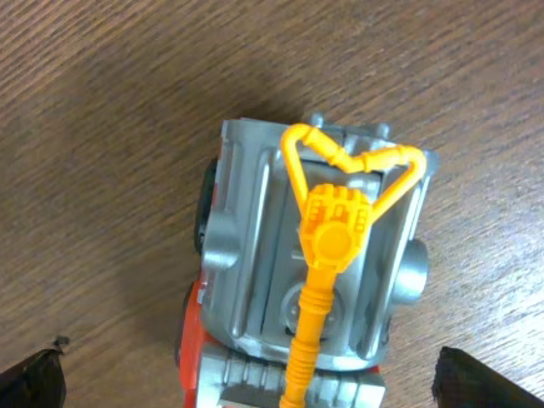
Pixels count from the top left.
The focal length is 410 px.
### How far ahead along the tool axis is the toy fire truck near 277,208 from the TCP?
20mm

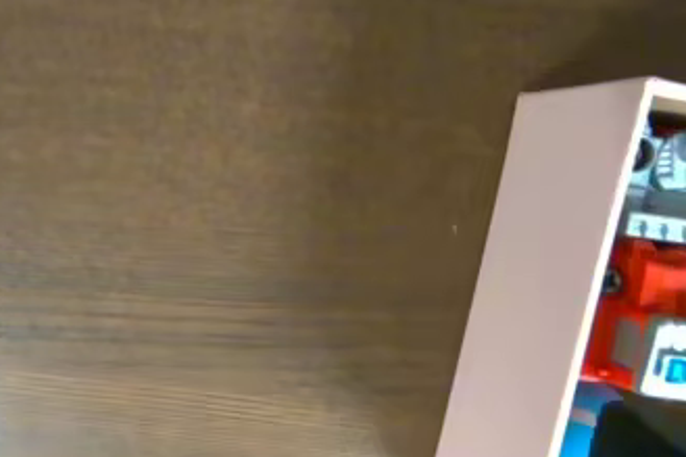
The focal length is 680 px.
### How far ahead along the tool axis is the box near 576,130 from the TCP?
135mm

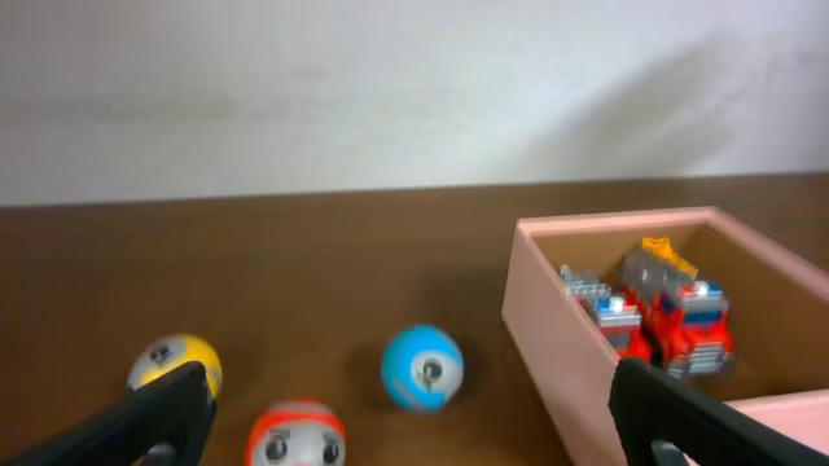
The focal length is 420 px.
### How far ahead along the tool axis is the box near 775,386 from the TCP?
158mm

